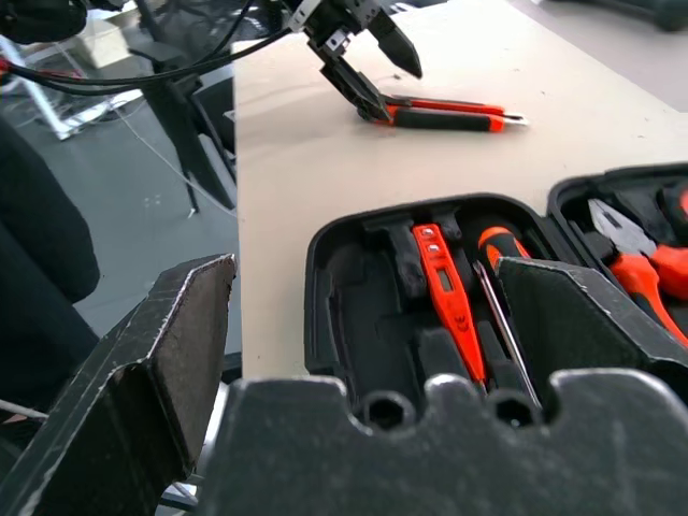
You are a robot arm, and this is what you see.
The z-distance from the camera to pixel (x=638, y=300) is 21.0 centimeters.
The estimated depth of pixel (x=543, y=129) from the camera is 36.5 centimeters.
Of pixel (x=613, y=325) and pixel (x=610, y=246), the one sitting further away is pixel (x=610, y=246).
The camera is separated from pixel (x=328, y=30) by 35.5 centimeters.
